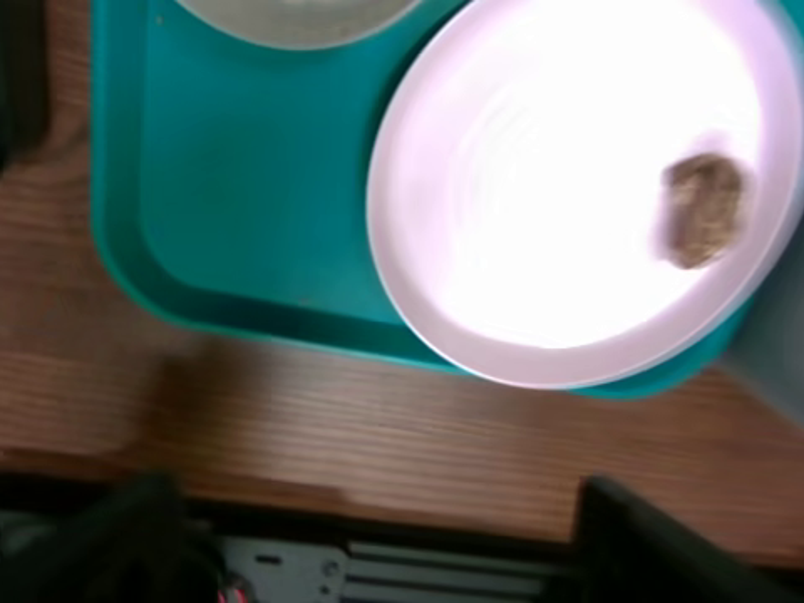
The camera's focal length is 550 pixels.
Which way, right or left, should the teal tray at column 235, row 124 be pushed, as seen from the camera, to bring it to the middle of the picture?

Right.

After turning this image 90 degrees to the left, is the teal tray at column 235, row 124 in the bottom or top half?

Bottom.

